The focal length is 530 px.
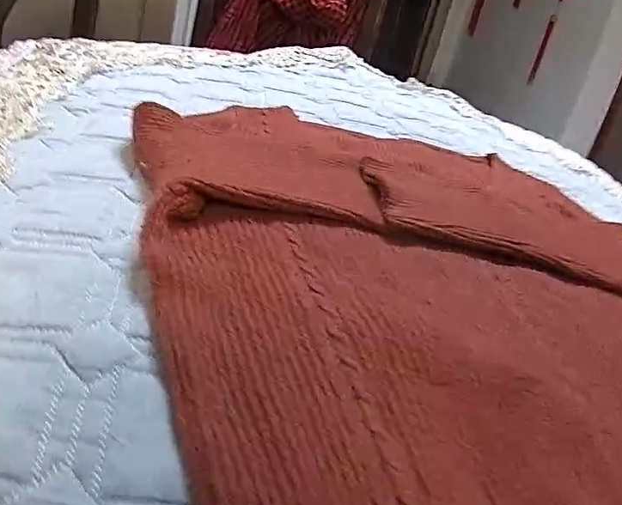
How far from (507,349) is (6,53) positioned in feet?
2.017

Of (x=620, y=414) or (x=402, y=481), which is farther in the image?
(x=620, y=414)

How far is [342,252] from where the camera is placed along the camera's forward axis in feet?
0.760

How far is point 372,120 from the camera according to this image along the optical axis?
0.464 metres

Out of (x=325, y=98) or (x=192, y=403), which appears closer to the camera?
(x=192, y=403)

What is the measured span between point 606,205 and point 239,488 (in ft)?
1.685

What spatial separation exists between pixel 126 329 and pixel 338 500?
0.091 m

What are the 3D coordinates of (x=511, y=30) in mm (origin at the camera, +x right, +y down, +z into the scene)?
(1152, -1363, 2761)

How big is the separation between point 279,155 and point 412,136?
190 millimetres

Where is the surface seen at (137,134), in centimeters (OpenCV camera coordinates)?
(-9.2, -6.9, 27.8)

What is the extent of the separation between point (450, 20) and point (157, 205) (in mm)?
3674

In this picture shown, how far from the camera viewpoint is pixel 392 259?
238mm

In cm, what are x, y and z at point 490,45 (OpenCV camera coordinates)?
(109.1, -133.0, 297.5)

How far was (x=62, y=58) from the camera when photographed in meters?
0.535

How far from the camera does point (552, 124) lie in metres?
2.369

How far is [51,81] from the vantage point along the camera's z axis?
1.341 ft

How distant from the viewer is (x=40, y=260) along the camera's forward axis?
0.192 m

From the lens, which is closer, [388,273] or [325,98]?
[388,273]

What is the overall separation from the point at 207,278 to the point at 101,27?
1053 mm

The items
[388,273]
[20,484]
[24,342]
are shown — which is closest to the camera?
[20,484]

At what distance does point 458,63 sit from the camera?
3354 mm

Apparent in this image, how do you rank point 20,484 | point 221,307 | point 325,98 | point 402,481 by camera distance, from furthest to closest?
point 325,98
point 221,307
point 402,481
point 20,484

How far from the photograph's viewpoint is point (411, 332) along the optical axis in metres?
0.190
